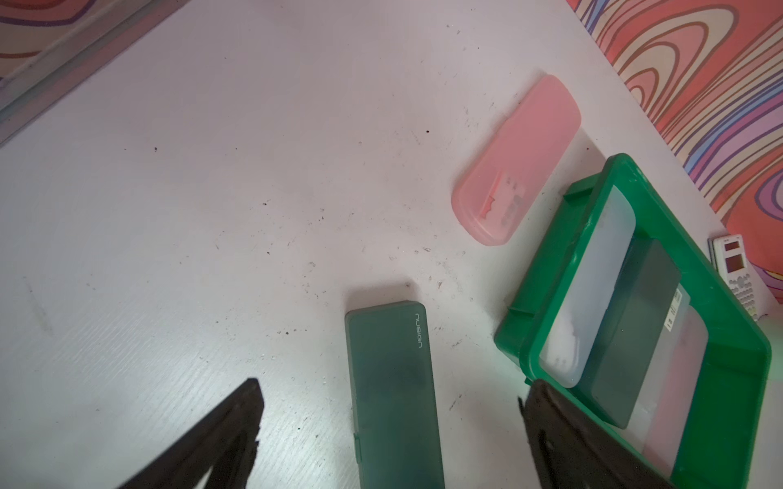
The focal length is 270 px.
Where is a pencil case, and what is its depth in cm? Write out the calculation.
Location: (392, 381)
Edges: (351, 402), (435, 393)
Size in the image = sqrt((435 - 351)^2 + (402 - 393)^2) = 84 px
Real size ≈ 7.2 cm
Distance = focal length * real size / size in the image = 270 * 7.2 / 84 = 23.1 cm
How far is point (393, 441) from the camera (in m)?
0.222
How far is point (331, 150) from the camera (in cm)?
24.5
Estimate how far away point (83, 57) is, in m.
0.197
